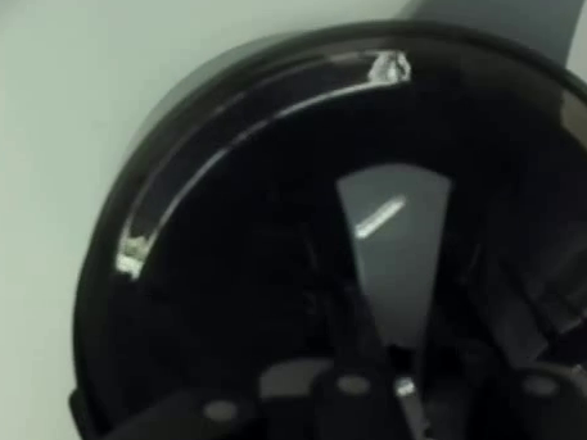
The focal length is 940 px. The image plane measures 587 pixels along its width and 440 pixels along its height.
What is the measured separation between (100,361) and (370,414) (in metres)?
0.076

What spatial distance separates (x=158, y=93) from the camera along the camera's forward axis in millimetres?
247

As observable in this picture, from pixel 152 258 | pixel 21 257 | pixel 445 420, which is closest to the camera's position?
pixel 445 420

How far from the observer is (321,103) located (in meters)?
0.164

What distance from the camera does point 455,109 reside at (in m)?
0.167

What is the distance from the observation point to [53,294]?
0.260 m

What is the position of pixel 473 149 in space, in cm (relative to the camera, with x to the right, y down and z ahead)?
(3.1, -1.2, 16.9)

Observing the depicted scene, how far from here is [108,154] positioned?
25.0 centimetres

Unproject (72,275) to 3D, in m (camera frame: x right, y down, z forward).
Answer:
(-0.062, 0.015, 0.259)

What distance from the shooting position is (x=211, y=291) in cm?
17.5

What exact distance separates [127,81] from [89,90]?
0.010 meters

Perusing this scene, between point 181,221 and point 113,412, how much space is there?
0.042 meters

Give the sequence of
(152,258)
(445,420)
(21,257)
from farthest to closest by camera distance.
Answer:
(21,257), (152,258), (445,420)

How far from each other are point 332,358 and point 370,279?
0.079 ft

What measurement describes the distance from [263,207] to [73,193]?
99 millimetres

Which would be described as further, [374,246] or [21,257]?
[21,257]

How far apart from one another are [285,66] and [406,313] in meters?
0.048

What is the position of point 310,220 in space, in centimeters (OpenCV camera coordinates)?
(0.3, 0.0, 17.0)

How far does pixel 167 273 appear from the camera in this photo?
17.4 centimetres

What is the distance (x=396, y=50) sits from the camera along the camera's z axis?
16.3 centimetres

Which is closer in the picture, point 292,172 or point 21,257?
point 292,172

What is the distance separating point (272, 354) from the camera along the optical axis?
0.177 metres
